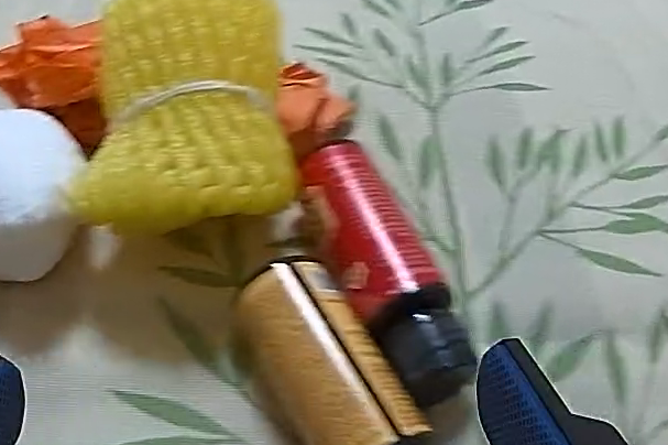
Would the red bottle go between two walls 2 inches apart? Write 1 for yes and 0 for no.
1
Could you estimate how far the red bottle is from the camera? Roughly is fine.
The distance from the camera to the red bottle is 6 inches.
